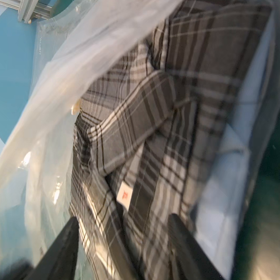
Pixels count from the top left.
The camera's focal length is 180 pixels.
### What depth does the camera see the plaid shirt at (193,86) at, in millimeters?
123 mm from the camera.

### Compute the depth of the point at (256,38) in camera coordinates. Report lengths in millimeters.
105 mm, roughly.

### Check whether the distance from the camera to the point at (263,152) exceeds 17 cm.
No

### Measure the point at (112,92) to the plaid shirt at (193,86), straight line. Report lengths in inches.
Close to 3.8 in.

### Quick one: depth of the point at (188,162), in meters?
The camera is 0.121 m from the point at (188,162).

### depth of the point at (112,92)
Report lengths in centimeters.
Around 19.1 cm.

